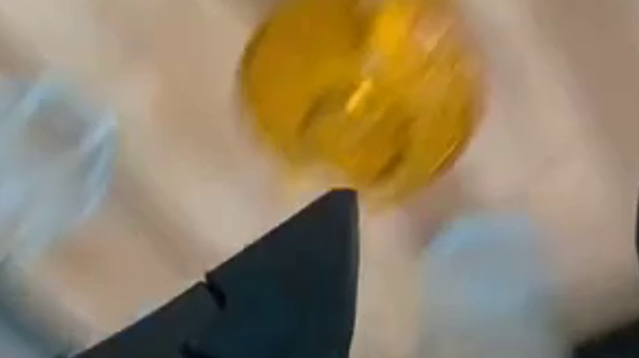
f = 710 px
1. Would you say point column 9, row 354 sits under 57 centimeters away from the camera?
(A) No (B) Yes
(B)
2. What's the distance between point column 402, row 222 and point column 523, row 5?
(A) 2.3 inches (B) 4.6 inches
(B)
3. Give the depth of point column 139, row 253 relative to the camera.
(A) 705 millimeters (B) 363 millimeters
(B)
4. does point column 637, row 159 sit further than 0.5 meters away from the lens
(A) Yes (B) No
(B)
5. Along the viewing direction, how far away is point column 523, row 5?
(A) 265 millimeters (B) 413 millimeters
(A)
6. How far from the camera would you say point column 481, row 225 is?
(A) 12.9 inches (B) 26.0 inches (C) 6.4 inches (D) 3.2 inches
(A)
